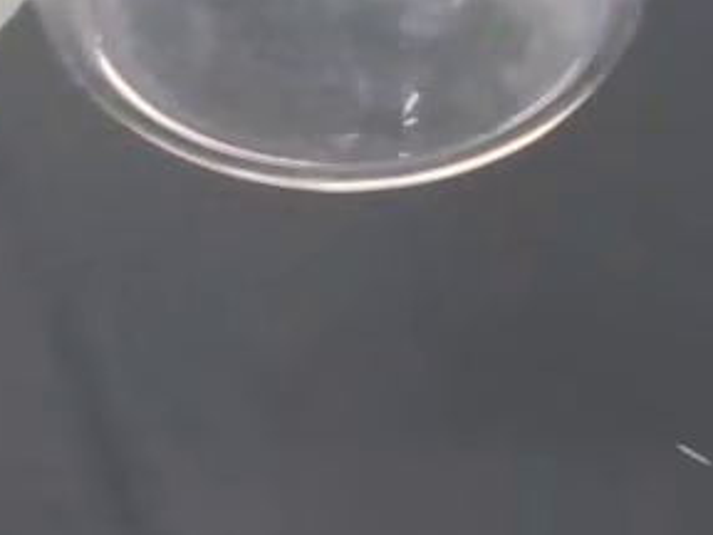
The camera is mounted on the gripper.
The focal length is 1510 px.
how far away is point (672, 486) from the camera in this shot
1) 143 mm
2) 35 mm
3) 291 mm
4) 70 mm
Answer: 3)
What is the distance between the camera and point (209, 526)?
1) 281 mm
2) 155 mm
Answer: 1)
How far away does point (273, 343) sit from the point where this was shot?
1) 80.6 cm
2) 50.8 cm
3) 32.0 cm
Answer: 3)
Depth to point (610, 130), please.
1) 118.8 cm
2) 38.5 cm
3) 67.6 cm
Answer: 2)
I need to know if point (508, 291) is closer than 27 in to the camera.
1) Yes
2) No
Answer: 1)
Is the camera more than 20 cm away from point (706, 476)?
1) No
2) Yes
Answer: 2)
